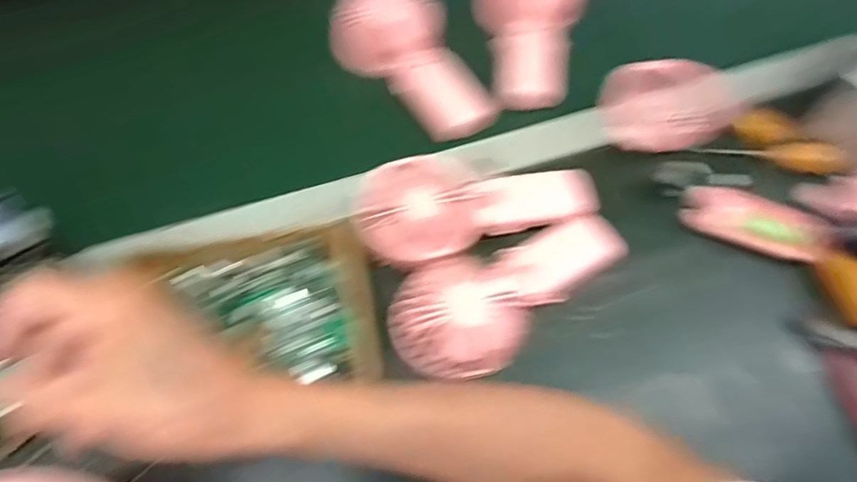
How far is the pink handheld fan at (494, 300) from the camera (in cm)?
38.6
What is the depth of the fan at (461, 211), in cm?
41.8
